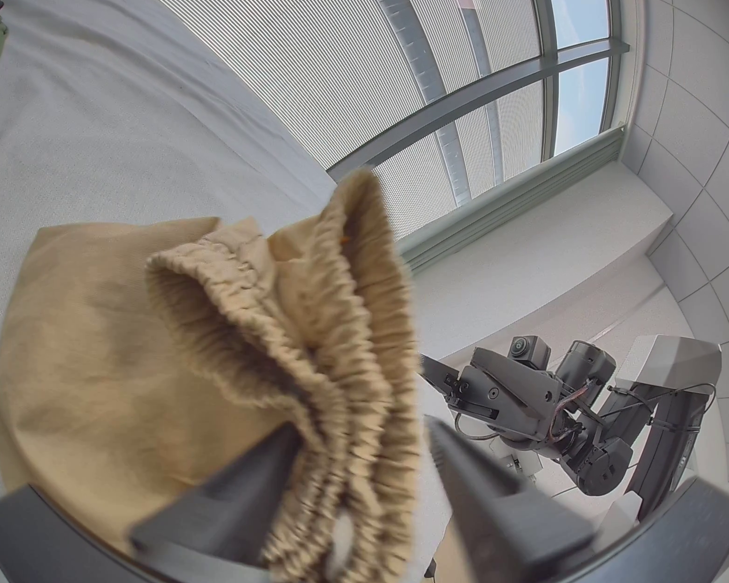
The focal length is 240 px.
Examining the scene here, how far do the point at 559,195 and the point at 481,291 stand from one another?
1195 mm

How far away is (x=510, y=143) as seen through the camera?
4.515 ft

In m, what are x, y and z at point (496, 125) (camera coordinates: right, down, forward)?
(0.846, -1.057, 1.243)

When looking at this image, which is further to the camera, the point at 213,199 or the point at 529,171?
the point at 529,171

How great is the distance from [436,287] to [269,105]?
1.694 m

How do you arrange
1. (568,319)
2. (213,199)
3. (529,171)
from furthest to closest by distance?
(568,319), (529,171), (213,199)

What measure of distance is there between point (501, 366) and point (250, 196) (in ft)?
1.372

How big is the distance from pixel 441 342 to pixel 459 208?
103.4 cm

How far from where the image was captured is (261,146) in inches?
20.66

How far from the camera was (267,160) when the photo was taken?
1.692 ft

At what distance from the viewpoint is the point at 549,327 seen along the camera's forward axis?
183.2 cm

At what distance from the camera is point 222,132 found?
1.215 ft

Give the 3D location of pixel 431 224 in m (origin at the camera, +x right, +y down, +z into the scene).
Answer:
(0.501, -0.505, 1.746)

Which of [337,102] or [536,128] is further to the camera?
[536,128]

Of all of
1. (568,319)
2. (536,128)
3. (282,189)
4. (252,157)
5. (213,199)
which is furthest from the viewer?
(568,319)

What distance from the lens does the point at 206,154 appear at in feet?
0.983

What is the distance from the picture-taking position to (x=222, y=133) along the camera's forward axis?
0.370 m

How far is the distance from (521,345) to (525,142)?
1956 mm

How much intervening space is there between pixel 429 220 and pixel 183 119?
1688 millimetres

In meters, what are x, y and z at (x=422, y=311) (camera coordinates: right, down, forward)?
(0.474, 0.164, 1.928)

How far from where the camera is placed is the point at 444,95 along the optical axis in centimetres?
112.0

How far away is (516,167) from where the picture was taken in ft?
5.125

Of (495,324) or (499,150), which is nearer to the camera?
(499,150)
